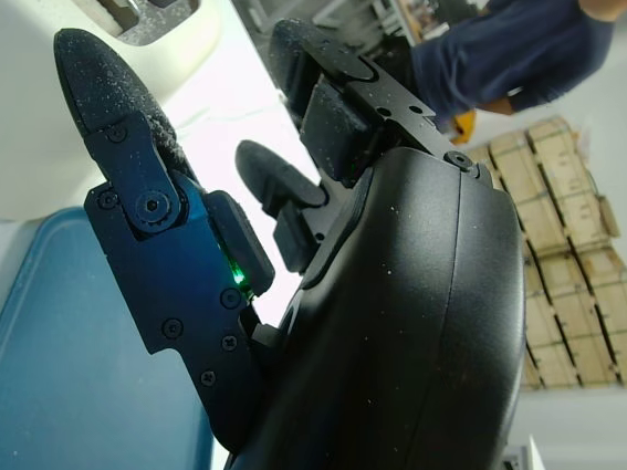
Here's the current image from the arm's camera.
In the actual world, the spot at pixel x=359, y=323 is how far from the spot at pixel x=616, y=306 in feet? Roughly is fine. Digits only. 13
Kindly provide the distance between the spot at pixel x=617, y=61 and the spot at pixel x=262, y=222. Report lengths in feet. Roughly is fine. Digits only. 12
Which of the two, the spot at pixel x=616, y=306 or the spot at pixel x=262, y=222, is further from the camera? spot at pixel x=616, y=306
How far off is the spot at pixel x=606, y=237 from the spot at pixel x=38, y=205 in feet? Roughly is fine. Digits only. 12
